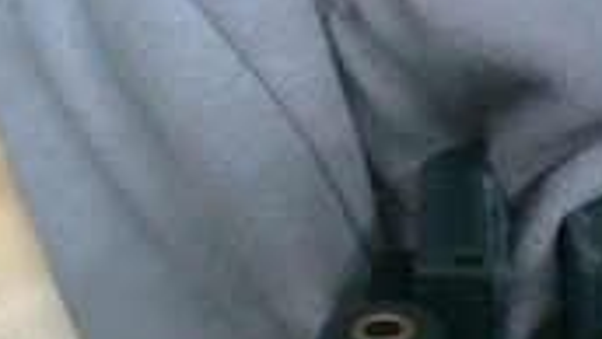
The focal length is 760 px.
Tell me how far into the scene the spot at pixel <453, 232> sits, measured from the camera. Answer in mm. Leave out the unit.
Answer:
79
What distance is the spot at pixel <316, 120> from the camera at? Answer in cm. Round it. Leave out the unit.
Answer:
10
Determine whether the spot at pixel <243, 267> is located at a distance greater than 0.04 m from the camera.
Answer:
yes
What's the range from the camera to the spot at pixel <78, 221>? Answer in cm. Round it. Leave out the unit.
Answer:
11
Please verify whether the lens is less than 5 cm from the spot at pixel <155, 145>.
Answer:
no
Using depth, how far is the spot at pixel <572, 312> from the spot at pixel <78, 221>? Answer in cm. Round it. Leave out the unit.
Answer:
7
